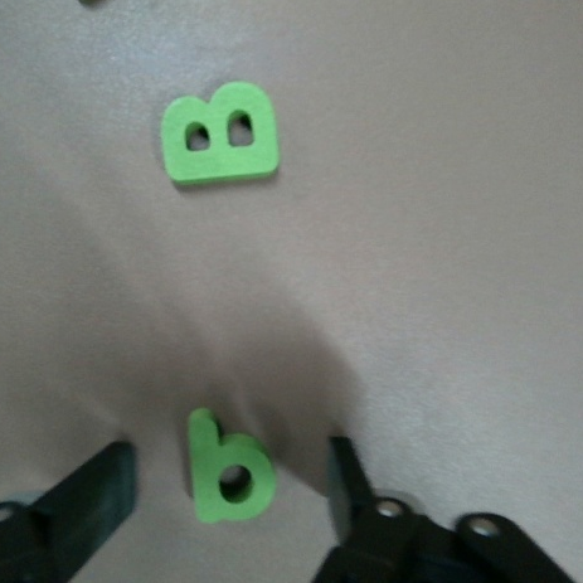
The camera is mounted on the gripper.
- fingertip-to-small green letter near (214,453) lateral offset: 0.3 centimeters left
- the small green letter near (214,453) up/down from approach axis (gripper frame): 1.6 centimeters up
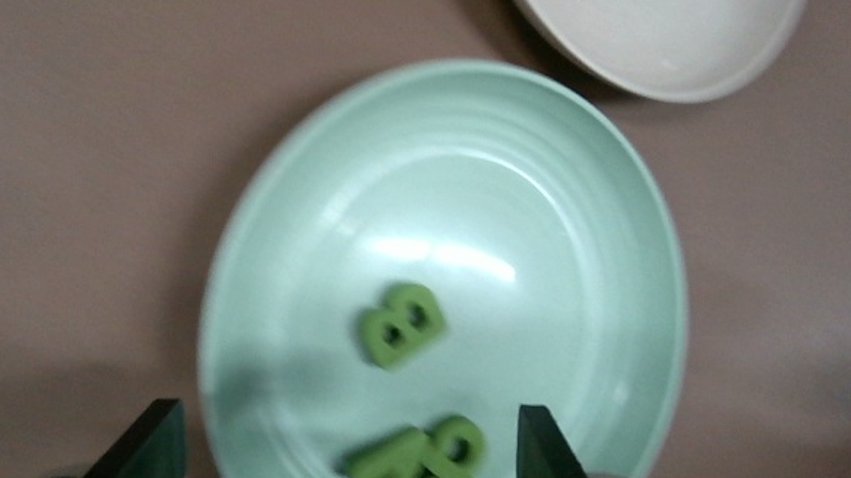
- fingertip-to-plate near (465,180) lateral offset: 4.1 centimeters right
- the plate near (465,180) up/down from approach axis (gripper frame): 7.1 centimeters up
